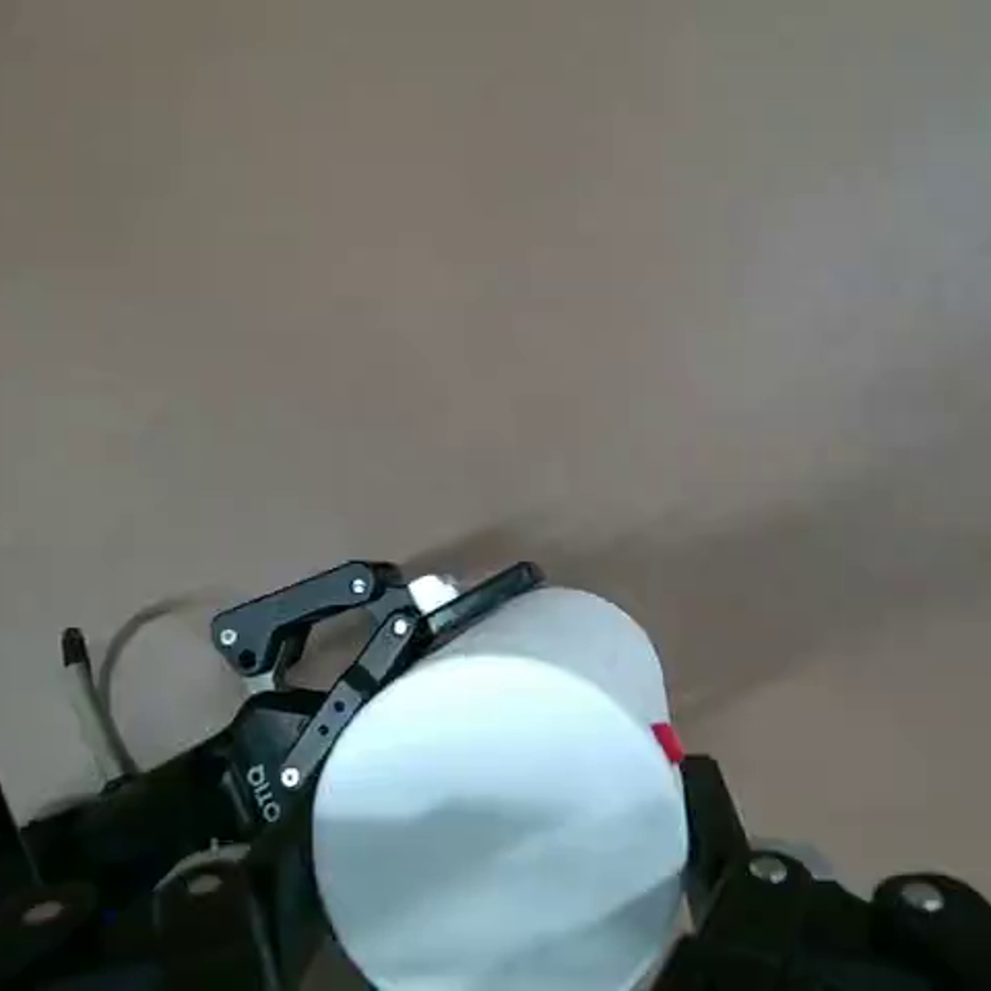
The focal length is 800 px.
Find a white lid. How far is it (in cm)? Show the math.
Pixel: (502, 826)
Opposite edges: (314, 822), (684, 822)
Span in the image = 684 - 314 = 370 px
Physical span ≈ 5.5 cm
Distance = focal length * physical span / span in the image = 800 * 5.5 / 370 = 11.9 cm
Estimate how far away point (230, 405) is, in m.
0.337
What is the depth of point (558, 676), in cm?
11.4
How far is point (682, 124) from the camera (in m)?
0.323
